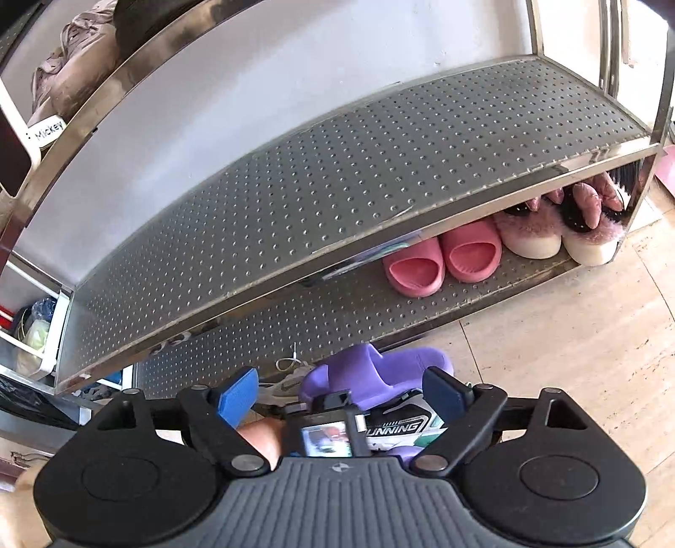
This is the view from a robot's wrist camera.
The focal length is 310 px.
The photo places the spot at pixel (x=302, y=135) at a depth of 17.9 in.
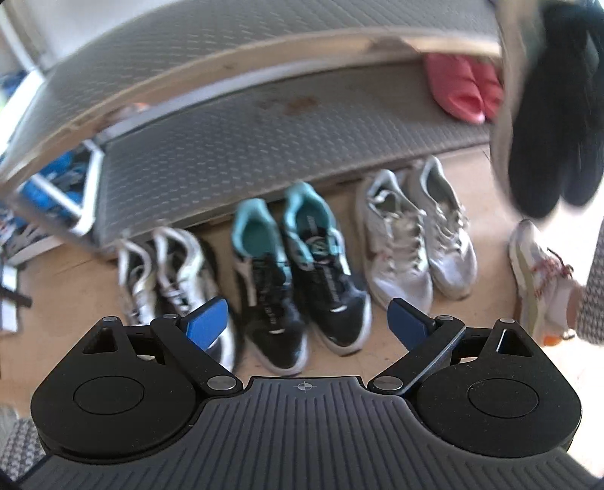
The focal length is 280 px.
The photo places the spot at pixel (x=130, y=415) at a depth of 1.7 in.
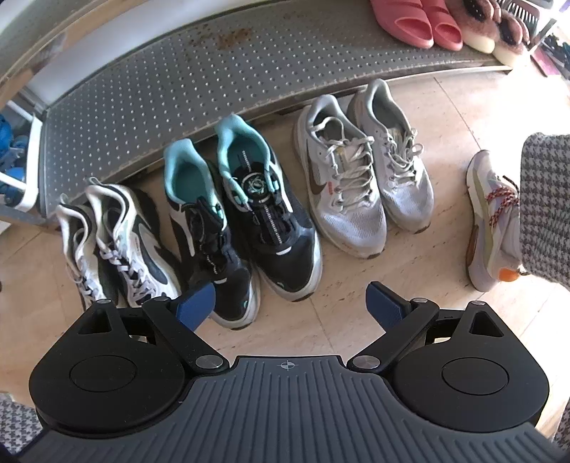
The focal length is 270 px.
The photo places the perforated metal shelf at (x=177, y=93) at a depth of 15.4 in.
